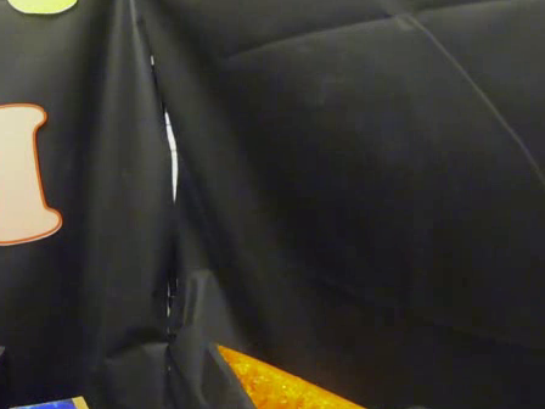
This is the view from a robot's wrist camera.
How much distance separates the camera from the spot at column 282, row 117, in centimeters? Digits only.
54.2

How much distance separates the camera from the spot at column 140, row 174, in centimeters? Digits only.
79.0

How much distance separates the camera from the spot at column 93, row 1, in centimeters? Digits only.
73.2

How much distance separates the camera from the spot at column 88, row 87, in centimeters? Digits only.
74.9

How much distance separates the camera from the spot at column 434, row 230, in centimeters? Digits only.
40.4

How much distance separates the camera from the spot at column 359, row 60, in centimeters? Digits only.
42.9

